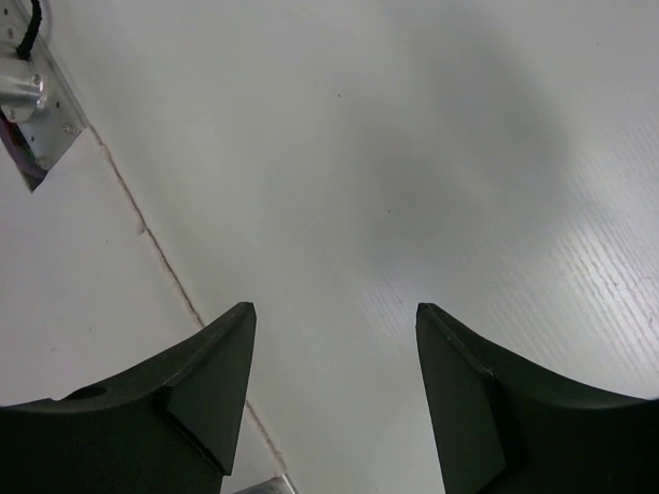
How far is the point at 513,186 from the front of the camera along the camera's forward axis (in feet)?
0.94

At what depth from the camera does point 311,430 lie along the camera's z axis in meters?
0.39

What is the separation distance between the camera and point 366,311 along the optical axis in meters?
0.35

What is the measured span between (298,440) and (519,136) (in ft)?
1.07

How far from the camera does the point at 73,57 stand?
0.45 m

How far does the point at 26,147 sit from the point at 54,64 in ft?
0.34

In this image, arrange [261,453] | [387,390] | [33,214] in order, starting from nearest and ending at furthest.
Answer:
[387,390] → [261,453] → [33,214]

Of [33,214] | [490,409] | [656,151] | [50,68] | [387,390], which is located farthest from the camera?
[33,214]

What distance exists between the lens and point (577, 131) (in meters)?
0.27

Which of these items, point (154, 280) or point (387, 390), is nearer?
point (387, 390)

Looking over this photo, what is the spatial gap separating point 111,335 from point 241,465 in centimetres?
20.5

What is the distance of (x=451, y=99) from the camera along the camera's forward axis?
0.968 feet

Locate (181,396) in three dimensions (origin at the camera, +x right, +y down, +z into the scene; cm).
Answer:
(-2.8, 2.8, 8.1)

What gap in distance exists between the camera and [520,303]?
29.7cm

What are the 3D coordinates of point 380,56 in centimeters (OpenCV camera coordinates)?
(3.7, -14.0, 31.1)

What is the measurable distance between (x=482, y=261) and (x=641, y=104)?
136mm

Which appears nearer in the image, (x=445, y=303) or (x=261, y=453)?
(x=445, y=303)

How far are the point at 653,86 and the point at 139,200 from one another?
0.43 metres

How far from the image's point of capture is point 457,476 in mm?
99

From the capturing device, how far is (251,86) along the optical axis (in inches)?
14.23

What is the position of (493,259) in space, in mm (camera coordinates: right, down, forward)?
(118, 9, 300)

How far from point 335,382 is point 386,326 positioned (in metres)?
0.07

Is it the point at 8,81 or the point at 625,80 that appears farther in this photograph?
the point at 8,81
